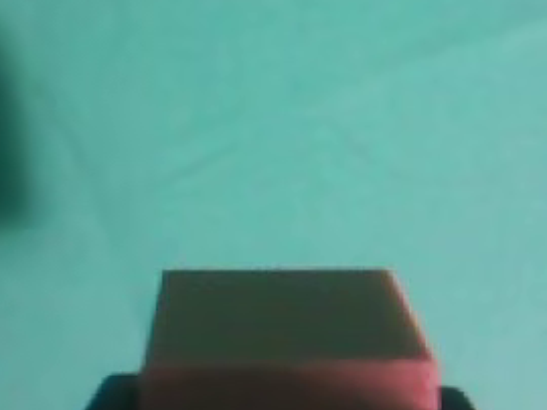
Is the surface at (479, 35) less than 50 cm out from the lens? yes
how far away is the surface at (39, 362) from the camera in this shot
Round it. Use a full sentence. The surface at (39, 362) appears at a camera distance of 18 cm.
Tell which is farther away: the surface at (302, 122) or the surface at (225, 348). Use a full sentence. Looking at the surface at (302, 122) and the surface at (225, 348), the one further back is the surface at (302, 122).
The surface at (515, 137) is how far from the camera? Round it. Use a full sentence. Looking through the camera, the surface at (515, 137) is about 21 cm away.
If I'm looking through this camera, how far away is the surface at (41, 305)? Round it. Tell me briefly. The depth of the surface at (41, 305) is 18 cm.
What distance is the surface at (296, 80) from the camera at? Round it. Tell me briefly. The surface at (296, 80) is at a depth of 19 cm.
Not the pixel distance, the real one: how far is the surface at (479, 35) from the surface at (515, 137)? Round it. Use a full sentence. distance from the surface at (479, 35) to the surface at (515, 137) is roughly 2 cm
